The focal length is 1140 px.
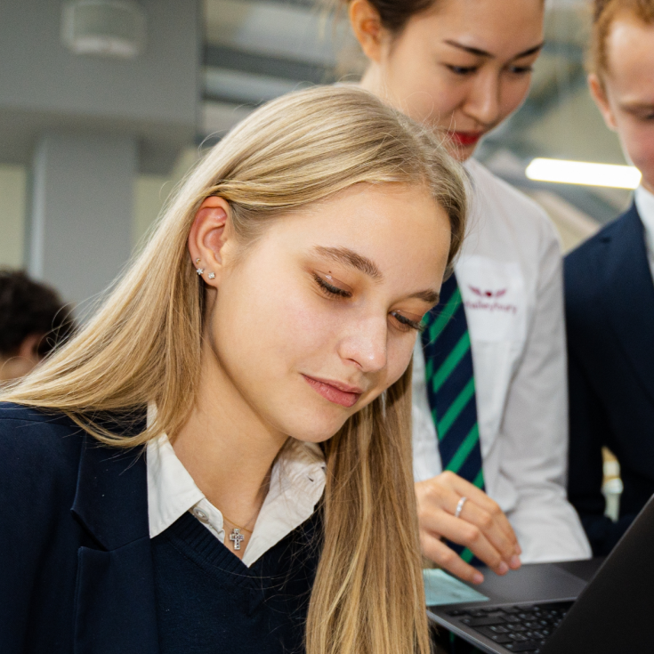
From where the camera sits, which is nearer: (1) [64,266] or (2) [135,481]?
(2) [135,481]

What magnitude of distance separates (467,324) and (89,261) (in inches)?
187

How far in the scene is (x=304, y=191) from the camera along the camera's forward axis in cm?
110

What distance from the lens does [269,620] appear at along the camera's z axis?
3.66ft

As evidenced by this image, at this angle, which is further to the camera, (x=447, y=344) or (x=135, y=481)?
(x=447, y=344)

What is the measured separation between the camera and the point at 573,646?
1133 mm

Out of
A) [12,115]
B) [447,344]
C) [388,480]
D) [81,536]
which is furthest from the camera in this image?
[12,115]

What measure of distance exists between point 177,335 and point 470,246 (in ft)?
2.40

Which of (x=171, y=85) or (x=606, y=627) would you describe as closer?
(x=606, y=627)

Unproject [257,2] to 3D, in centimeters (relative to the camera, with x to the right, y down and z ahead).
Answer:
(-21, -100, 363)

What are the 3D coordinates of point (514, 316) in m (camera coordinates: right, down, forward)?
(0.28, -0.02, 1.73)

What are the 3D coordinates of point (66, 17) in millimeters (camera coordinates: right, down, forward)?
(-1255, -1488, 5713)

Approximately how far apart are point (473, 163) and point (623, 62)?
280mm

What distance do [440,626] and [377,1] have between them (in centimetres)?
92

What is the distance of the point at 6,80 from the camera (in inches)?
227

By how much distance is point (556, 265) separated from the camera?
185cm

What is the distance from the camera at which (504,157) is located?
311 centimetres

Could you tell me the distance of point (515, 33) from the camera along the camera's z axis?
1.69m

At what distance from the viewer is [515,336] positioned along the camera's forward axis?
1.72 m

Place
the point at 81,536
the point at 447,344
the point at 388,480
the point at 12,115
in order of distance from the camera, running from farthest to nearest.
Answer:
the point at 12,115 > the point at 447,344 > the point at 388,480 > the point at 81,536

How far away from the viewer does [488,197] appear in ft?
6.02

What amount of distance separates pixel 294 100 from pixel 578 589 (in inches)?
24.9

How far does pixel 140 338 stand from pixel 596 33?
1.16 m
